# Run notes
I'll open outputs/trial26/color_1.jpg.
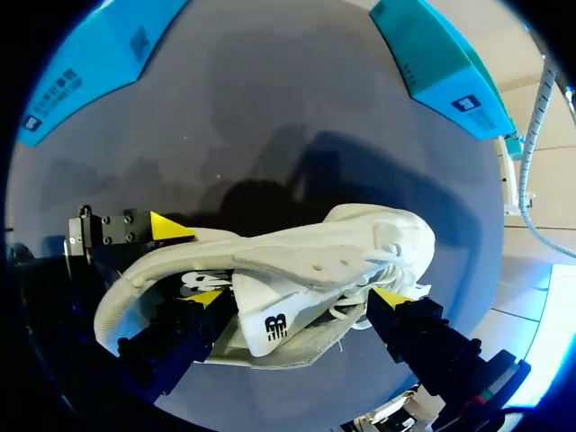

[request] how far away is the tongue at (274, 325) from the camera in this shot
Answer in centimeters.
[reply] Approximately 7.8 centimeters.
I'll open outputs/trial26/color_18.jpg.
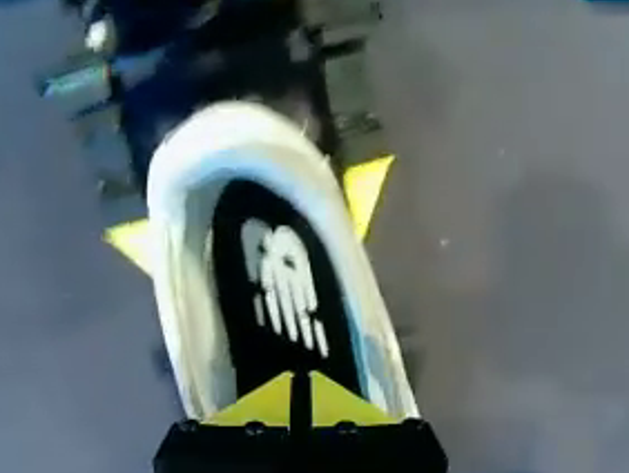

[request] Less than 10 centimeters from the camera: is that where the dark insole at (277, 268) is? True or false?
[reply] false
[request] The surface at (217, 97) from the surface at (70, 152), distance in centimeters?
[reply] Approximately 8.5 centimeters.
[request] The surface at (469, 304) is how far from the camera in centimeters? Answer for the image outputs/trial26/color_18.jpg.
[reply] The depth is 24.1 centimeters.
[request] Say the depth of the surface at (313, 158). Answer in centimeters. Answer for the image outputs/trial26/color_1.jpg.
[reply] Estimated at 18.4 centimeters.
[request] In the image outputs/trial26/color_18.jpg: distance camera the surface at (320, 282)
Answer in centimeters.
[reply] 18.6 centimeters.
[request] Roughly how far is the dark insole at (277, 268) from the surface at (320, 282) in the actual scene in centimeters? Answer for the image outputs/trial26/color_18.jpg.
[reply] ~1.9 centimeters
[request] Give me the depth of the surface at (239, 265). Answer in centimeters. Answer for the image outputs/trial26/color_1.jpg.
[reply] That's 8.0 centimeters.
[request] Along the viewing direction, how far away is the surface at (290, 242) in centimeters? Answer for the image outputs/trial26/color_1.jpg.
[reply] About 10.0 centimeters.
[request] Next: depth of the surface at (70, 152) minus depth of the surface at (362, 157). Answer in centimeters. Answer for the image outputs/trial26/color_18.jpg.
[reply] It's 4.0 centimeters farther away.
